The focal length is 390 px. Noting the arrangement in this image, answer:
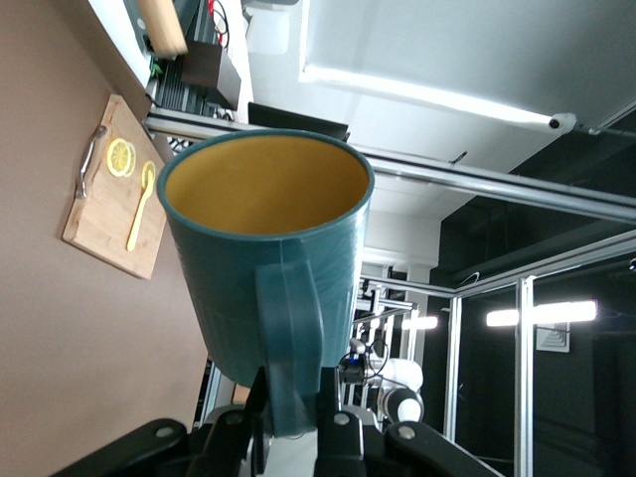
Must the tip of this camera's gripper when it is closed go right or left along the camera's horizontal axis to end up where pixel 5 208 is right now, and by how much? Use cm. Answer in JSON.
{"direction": "left", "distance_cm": 33.5}

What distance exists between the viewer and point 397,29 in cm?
266.0

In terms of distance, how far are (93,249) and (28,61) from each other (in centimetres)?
26.9

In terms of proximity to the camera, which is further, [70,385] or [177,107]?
[177,107]

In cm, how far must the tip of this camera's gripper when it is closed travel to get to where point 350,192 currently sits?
8.7

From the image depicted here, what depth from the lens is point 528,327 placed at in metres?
1.26

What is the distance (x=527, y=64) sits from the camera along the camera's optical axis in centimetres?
272.4

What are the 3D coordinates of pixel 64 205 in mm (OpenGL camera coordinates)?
(-349, 51, -519)

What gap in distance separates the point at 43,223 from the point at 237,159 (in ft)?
1.45

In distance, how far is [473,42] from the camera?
8.657ft

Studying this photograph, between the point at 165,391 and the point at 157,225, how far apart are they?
24.33 inches

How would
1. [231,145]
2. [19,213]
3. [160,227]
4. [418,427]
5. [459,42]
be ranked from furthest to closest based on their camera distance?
[459,42]
[160,227]
[19,213]
[231,145]
[418,427]

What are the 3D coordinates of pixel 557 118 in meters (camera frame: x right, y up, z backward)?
(1.708, 0.894, -2.752)

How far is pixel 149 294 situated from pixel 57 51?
0.57 metres

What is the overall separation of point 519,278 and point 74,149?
4.394 feet

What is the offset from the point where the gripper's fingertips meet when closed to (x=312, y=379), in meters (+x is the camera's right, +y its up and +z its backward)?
(0.008, 0.020, 0.044)

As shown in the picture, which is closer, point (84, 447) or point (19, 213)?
point (19, 213)

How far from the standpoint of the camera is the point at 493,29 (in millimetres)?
2518

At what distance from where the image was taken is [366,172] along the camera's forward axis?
0.15 meters

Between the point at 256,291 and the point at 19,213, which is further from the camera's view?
the point at 19,213

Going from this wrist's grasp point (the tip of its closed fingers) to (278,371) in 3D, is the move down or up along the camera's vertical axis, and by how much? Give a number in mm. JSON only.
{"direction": "up", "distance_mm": 24}

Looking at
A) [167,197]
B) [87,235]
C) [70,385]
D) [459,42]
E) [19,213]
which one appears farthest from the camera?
[459,42]

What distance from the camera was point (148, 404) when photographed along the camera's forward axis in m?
1.03

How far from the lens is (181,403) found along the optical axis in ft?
4.67

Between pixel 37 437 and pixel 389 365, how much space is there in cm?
87.8

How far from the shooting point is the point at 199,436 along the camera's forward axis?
0.378 ft

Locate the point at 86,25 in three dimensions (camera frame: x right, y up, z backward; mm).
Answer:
(-311, 289, -507)
